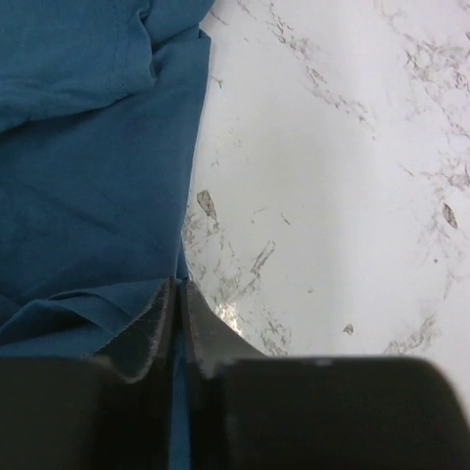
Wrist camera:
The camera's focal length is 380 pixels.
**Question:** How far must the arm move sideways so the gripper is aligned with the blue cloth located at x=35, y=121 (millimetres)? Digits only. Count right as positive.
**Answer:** -67

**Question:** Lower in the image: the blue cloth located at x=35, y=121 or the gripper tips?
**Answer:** the gripper tips

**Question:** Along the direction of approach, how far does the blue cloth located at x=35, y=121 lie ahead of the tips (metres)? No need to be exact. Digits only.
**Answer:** 0.08

